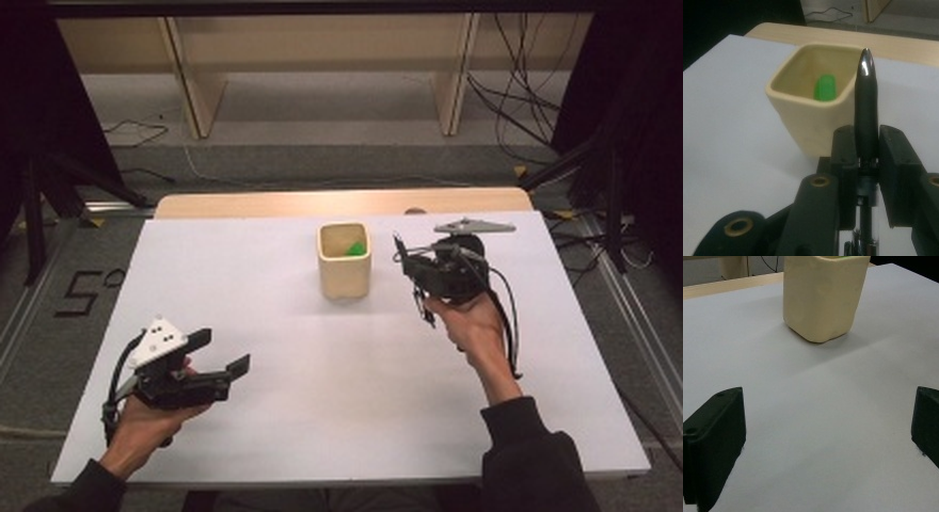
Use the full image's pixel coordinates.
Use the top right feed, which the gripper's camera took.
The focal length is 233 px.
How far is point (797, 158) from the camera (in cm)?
29.2
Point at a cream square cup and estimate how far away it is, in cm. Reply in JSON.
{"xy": [807, 107], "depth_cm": 18.9}
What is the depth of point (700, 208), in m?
0.272
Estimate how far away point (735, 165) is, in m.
0.302
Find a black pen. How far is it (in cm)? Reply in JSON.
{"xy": [865, 100], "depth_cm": 9.2}
